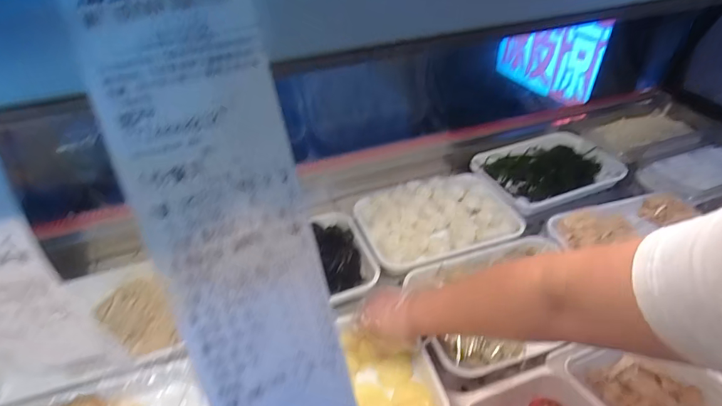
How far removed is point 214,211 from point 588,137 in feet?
3.524

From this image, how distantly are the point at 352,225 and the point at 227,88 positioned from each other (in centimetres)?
65.9

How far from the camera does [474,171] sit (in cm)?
95.9

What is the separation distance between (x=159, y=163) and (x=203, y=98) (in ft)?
0.085

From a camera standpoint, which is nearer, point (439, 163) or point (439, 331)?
point (439, 331)

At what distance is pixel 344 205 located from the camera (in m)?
0.921

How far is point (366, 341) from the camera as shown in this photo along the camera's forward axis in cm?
59.7

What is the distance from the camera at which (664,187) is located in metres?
0.869

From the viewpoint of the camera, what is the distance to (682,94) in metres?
1.105

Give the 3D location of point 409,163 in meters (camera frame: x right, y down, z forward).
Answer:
(0.108, -0.087, 0.959)

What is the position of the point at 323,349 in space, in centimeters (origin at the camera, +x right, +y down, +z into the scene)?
(-1.5, 6.0, 17.5)

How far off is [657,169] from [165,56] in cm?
105.6

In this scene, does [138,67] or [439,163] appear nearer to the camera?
[138,67]

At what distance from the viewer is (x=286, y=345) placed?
17.1 cm

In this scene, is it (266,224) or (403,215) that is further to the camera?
(403,215)

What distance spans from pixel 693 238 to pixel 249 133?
10.86 inches

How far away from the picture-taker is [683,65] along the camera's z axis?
108.2cm

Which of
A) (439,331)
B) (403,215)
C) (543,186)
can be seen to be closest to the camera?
(439,331)

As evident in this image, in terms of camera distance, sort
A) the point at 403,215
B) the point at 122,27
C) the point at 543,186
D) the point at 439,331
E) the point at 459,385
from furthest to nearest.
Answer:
the point at 543,186
the point at 403,215
the point at 459,385
the point at 439,331
the point at 122,27

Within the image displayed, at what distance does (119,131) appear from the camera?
13.5 cm

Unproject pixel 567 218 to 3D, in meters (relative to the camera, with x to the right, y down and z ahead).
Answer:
(0.376, 0.028, 0.787)

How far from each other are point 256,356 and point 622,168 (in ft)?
3.158

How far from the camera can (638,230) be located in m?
0.791
